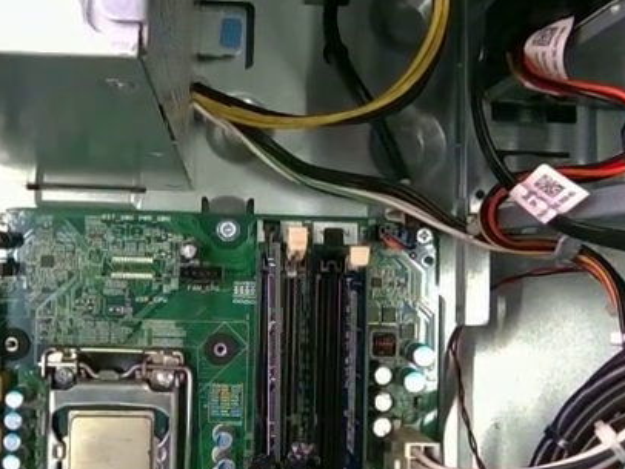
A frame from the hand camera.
<question>Quick one: depth of pixel (325,468)? Give it in millimeters. No need to be exact. Digits only.</question>
<answer>216</answer>
<question>Range to pixel (348,206)? Give it in millimeters. No need to be exact. Digits only.</question>
<answer>232</answer>
<question>Which is at less depth: pixel (30,36) or pixel (259,345)?</question>
<answer>pixel (30,36)</answer>
<question>Estimate depth: pixel (419,0). Give it in millimeters. No need to be exact. Digits only.</question>
<answer>248</answer>
